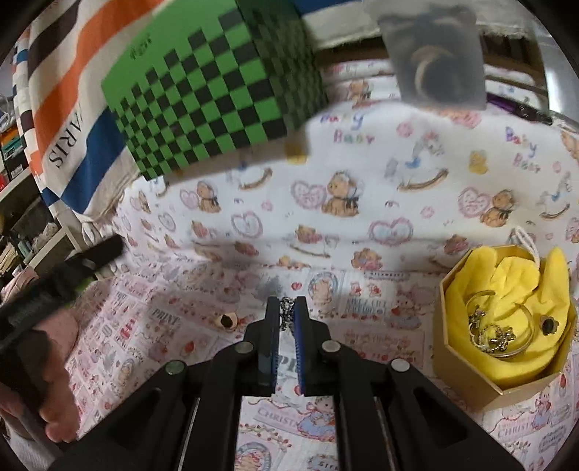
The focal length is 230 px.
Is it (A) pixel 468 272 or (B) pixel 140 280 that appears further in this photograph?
(B) pixel 140 280

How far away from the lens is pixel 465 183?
120 millimetres

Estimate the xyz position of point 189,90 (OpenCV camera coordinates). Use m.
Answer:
(-0.068, -0.101, 0.121)

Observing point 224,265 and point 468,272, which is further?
point 224,265

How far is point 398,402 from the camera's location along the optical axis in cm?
4.8

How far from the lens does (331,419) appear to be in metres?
0.108

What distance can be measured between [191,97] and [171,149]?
0.056 m

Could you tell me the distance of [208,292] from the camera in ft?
0.797

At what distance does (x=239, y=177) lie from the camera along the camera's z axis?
0.187 metres

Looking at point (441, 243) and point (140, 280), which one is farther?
point (140, 280)

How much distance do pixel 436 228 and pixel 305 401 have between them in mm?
162

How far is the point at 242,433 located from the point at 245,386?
0.103 meters

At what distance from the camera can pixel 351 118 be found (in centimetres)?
13.1

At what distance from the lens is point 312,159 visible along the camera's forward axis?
0.155 m

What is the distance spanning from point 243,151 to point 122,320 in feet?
0.951

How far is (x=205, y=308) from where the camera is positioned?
8.80 inches

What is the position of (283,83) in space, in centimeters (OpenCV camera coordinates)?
(-0.3, -9.7, 12.1)
